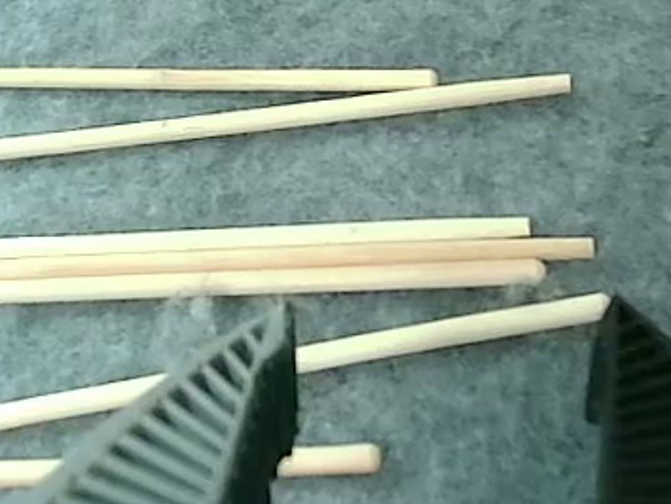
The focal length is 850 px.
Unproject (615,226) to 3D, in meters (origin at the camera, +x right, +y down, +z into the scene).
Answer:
(0.060, -0.005, 0.181)

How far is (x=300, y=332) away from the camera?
18.6cm

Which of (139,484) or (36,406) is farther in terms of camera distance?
(36,406)

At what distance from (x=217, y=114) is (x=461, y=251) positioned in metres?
0.075

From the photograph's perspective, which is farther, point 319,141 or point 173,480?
point 319,141

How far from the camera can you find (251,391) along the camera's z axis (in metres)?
0.110

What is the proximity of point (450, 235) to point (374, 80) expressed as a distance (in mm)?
47

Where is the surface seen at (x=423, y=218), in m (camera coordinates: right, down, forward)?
(0.020, -0.007, 0.192)

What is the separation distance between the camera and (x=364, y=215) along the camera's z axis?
0.195 metres

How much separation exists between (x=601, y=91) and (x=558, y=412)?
0.076 m

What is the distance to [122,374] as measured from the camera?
194 millimetres

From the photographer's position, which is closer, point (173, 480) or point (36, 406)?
point (173, 480)

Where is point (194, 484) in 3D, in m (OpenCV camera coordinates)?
(-0.015, 0.025, 0.096)

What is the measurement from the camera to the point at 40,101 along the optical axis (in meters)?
0.232

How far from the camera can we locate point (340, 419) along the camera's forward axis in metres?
0.178

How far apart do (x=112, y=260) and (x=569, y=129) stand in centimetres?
10.9

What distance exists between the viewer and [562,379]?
0.171 m

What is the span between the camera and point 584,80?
19.7 centimetres

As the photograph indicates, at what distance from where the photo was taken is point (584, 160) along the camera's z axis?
0.618ft

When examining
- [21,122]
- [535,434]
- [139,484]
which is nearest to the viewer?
[139,484]

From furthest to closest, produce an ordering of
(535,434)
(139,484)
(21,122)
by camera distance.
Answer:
1. (21,122)
2. (535,434)
3. (139,484)

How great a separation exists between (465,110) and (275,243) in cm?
5.5

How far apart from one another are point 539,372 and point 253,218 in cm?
7.4
